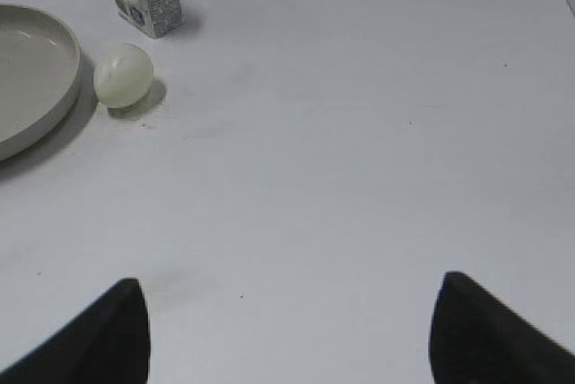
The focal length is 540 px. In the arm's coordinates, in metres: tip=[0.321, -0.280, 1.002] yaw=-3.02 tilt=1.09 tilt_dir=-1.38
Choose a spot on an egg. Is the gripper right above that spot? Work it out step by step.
Egg: pixel (124, 77)
Going straight down, the gripper lands: below the image
Gap right in the image: about -0.155 m
Gap up in the image: about 0.309 m
Image right, in the arm's axes = (cos(yaw), sin(yaw)) = (cos(-3.02), sin(-3.02)) = (-0.993, -0.121)
Image up, in the arm's axes = (-sin(yaw), cos(yaw)) = (0.121, -0.993)
Move = gap right * image right + gap up * image up = -0.155 * (-0.993, -0.121) + 0.309 * (0.121, -0.993) = (0.191, -0.288) m
Goal = tip + move = (0.321, -0.280) + (0.191, -0.288) = (0.512, -0.568) m
Length of the move = sqrt(0.191^2 + (-0.288)^2) = 0.346 m
Lined up (within 0.02 m)? 0.346 >= 0.02, so no
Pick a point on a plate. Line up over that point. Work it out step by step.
Plate: pixel (46, 116)
Going straight down, the gripper lands: below the image
Gap right in the image: about -0.218 m
Gap up in the image: about 0.280 m
Image right, in the arm's axes = (cos(yaw), sin(yaw)) = (cos(-3.02), sin(-3.02)) = (-0.993, -0.121)
Image up, in the arm's axes = (-sin(yaw), cos(yaw)) = (0.121, -0.993)
Move = gap right * image right + gap up * image up = -0.218 * (-0.993, -0.121) + 0.280 * (0.121, -0.993) = (0.250, -0.252) m
Goal = tip + move = (0.321, -0.280) + (0.250, -0.252) = (0.571, -0.532) m
Length of the move = sqrt(0.250^2 + (-0.252)^2) = 0.355 m
Lined up before the move (within 0.02 m)? 0.355 >= 0.02, so no
